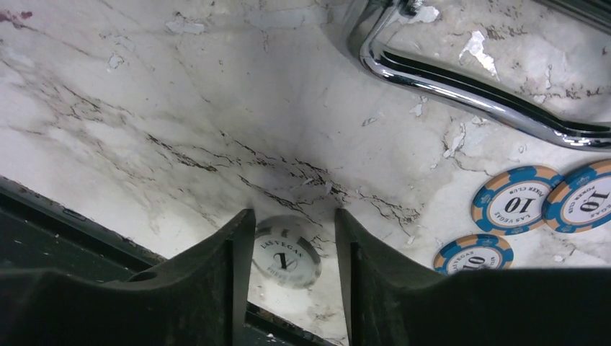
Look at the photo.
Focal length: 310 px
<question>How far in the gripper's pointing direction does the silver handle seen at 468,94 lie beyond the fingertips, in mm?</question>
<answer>5 millimetres</answer>
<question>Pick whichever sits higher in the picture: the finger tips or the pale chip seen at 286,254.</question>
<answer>the finger tips</answer>
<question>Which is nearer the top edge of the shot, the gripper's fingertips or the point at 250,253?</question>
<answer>the gripper's fingertips</answer>
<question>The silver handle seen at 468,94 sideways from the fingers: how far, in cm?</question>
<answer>right by 5.9 centimetres</answer>
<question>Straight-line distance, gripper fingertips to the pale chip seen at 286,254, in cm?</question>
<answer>2.5 centimetres</answer>
